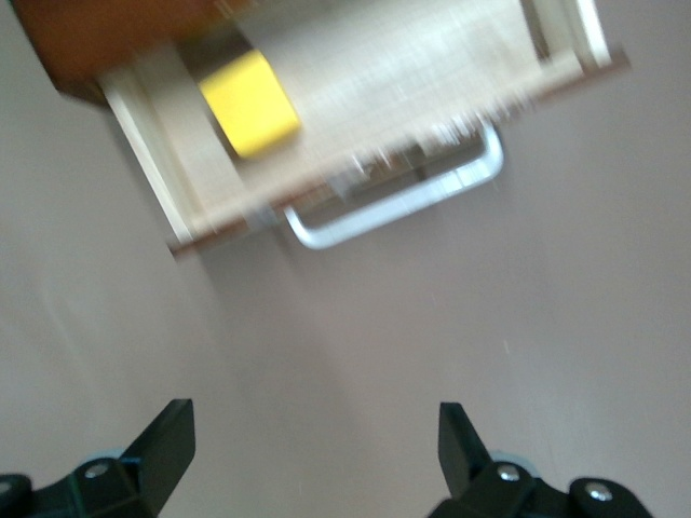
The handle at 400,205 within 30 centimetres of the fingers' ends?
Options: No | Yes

Yes

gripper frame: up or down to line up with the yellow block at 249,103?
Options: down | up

up

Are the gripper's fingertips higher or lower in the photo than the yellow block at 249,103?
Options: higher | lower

lower

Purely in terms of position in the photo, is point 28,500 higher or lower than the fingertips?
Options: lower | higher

lower

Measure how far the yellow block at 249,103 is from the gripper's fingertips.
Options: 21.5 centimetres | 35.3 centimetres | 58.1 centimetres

21.5 centimetres

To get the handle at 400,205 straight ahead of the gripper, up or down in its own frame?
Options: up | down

up

